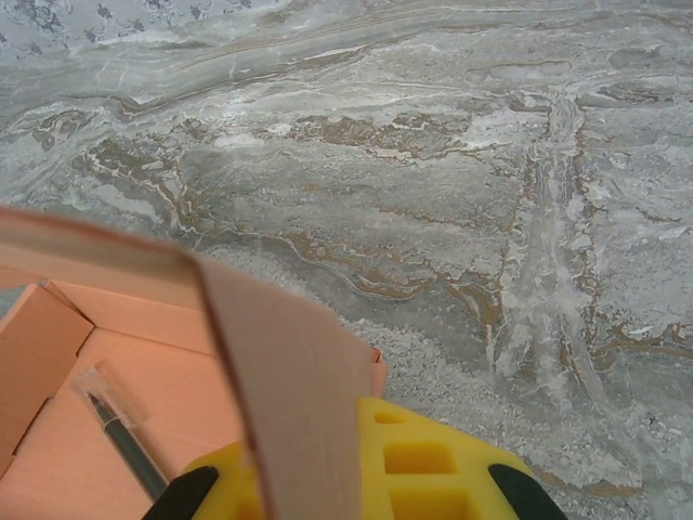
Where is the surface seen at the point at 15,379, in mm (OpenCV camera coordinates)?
(-138, 49, 173)

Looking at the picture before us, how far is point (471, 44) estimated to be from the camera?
0.318 m

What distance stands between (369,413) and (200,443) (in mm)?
130

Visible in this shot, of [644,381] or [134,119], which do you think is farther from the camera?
[134,119]

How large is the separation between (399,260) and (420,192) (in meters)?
0.049

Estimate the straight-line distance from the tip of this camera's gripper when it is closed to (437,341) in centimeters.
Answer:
10.9

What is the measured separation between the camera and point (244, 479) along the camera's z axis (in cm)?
6.1

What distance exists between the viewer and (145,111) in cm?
33.9

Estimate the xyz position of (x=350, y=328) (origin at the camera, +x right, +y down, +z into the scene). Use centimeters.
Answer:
(0.1, 3.3, 20.5)

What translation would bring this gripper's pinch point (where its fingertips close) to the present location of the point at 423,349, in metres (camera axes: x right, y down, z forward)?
(0.034, 0.005, 0.100)

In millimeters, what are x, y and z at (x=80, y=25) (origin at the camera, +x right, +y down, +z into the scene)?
(-275, -241, 430)

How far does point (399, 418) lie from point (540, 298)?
14.2 centimetres

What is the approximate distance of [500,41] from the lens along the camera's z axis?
1.028ft

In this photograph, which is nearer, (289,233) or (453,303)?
(453,303)

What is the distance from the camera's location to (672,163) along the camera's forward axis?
0.747ft

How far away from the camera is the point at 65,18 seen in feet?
1.392

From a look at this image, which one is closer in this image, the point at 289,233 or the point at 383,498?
the point at 383,498

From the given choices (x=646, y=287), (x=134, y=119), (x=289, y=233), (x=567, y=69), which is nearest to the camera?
(x=646, y=287)

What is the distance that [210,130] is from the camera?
31.0cm

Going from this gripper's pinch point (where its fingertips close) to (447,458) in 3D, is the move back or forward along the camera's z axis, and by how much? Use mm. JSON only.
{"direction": "back", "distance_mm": 24}

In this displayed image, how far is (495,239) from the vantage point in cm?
21.9

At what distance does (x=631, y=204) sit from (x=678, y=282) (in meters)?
0.048

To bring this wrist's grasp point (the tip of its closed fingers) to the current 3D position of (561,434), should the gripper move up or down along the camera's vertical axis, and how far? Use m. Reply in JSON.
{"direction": "down", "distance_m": 0.033}

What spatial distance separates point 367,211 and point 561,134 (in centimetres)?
12.6

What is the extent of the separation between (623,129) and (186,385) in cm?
27.7

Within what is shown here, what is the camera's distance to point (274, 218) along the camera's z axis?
0.252 metres

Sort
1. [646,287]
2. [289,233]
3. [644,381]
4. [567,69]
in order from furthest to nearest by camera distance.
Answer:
[567,69] → [289,233] → [646,287] → [644,381]
